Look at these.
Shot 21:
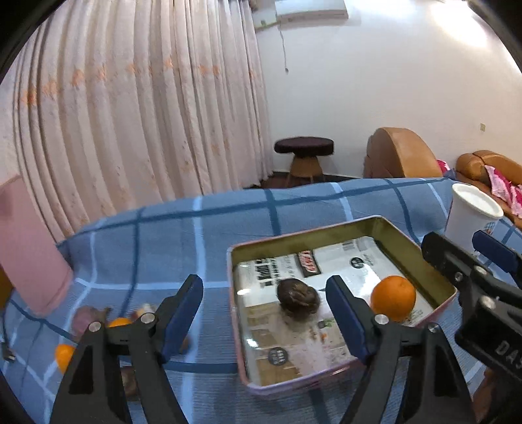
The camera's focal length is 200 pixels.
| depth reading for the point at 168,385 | 1.7in |
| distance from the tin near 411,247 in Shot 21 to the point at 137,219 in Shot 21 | 15.0in |
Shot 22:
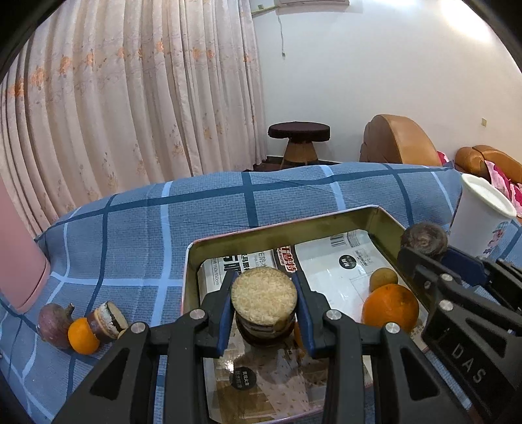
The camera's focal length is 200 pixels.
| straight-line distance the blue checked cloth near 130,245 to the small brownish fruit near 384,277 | 11.1in |
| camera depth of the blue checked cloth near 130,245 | 8.5in |
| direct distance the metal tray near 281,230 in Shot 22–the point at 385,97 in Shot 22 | 94.7in |
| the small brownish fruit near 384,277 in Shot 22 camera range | 5.8in |
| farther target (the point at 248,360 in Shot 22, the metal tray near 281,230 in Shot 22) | the metal tray near 281,230 in Shot 22 |
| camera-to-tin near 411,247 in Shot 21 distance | 7.1in |
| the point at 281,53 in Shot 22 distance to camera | 65.9in |
